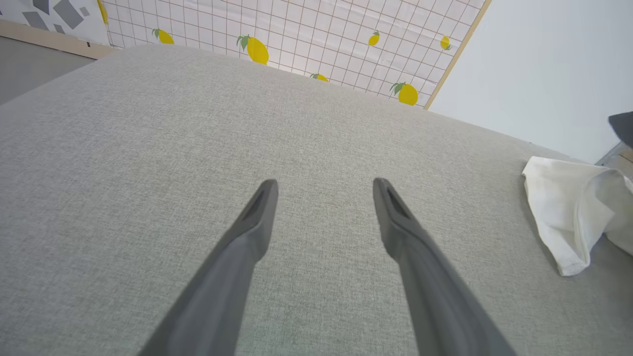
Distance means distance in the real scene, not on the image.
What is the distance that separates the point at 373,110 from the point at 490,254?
0.234m

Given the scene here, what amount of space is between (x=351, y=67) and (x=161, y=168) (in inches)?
31.63

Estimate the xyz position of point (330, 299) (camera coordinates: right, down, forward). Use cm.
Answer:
(0.9, 8.6, 15.6)

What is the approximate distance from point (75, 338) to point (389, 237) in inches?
6.57

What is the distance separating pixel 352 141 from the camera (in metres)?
0.278

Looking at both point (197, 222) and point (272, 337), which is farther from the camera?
point (197, 222)

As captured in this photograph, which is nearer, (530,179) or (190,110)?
(190,110)

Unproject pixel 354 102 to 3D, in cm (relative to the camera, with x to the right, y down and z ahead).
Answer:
(5.7, -10.2, 36.9)

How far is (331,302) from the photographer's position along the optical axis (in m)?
0.155

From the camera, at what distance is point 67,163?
0.178 meters

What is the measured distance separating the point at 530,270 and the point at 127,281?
1.034 ft

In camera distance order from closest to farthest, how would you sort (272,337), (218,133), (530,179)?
(272,337), (218,133), (530,179)

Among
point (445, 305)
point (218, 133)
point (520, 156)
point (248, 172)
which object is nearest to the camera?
point (445, 305)

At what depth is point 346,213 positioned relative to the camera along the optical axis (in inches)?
8.00

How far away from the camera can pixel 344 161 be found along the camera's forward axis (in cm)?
24.8

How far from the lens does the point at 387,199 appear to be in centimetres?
9.1

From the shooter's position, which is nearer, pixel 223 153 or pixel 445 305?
pixel 445 305

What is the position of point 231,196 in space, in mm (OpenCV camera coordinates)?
(-67, 22, 188)

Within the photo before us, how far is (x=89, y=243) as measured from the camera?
143 millimetres

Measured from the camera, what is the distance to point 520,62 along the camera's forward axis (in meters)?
0.968

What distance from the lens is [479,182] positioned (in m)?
0.286

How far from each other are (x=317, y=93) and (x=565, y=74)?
4.129ft

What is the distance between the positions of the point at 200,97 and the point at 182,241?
18.2 centimetres
